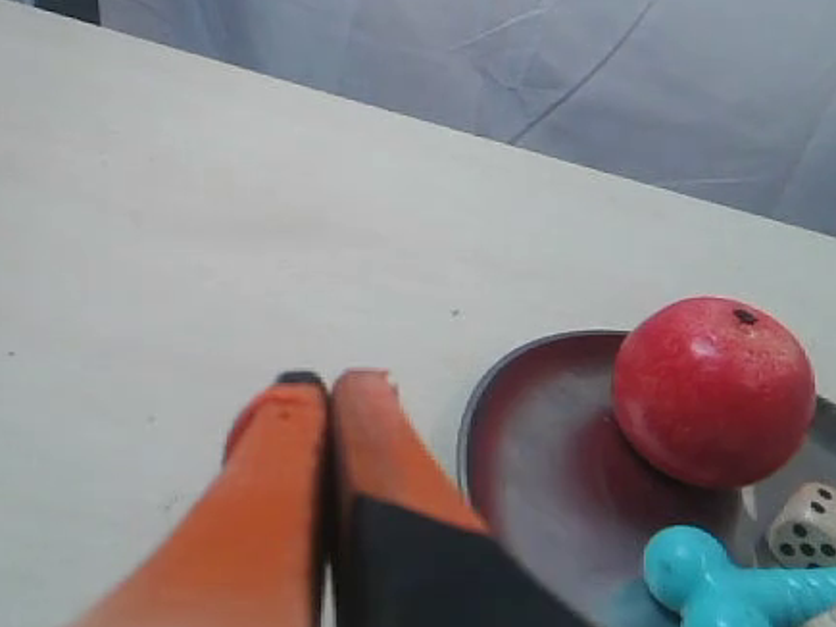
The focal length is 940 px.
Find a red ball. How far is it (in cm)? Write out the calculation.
Location: (713, 381)
Edge pixels: (647, 459), (780, 325)
Span in the image = √((780 − 647)² + (459 − 325)²) = 189 px
Actual span ≈ 8.3 cm
Depth = focal length × actual span ÷ span in the image = 940 × 8.3 ÷ 189 = 41.3 cm
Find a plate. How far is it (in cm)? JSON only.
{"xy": [560, 487], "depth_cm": 40.6}
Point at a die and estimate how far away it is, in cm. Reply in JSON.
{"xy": [819, 531], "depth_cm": 38.6}
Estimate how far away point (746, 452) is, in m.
0.397
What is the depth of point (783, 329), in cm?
42.4
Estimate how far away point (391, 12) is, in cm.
84.2
